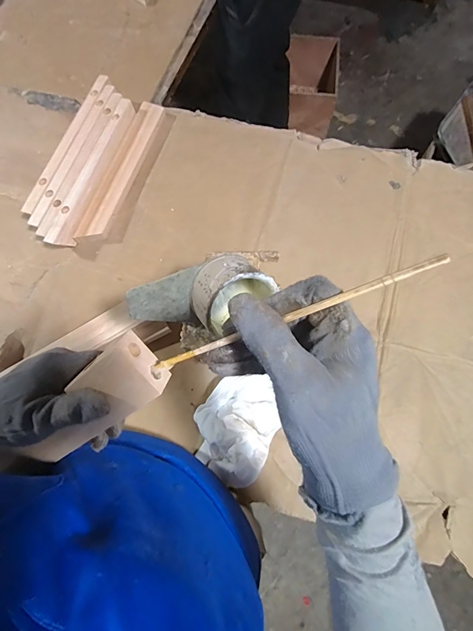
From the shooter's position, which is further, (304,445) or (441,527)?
(441,527)

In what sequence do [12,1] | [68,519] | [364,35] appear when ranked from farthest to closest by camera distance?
[364,35], [12,1], [68,519]

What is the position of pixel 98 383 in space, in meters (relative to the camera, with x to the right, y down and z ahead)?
(-0.097, 0.048, 0.243)

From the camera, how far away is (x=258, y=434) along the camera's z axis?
0.470 m

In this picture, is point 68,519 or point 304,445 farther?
point 68,519

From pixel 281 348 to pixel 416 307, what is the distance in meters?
0.437

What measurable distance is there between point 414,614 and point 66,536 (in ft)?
0.706

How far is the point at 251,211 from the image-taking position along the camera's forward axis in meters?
0.575

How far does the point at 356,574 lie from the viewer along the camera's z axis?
19.2cm

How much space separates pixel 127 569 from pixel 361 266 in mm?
488

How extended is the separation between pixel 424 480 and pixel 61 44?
1139 mm

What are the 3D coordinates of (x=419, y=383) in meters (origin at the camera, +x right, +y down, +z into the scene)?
(0.267, 0.098, 0.501)

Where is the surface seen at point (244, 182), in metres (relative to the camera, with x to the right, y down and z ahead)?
(0.013, -0.229, 0.589)

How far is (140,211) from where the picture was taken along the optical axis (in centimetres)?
58.6

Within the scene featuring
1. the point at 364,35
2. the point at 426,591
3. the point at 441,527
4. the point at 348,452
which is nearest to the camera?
the point at 348,452

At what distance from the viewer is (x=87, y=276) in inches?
21.95

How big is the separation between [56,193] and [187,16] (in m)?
0.605

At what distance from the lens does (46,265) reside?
56.4 cm

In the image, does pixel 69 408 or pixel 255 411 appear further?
pixel 255 411

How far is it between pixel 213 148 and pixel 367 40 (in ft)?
5.334

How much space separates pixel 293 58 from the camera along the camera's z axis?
4.827 ft

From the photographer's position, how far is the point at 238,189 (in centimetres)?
58.6

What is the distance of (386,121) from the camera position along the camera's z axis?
5.108ft
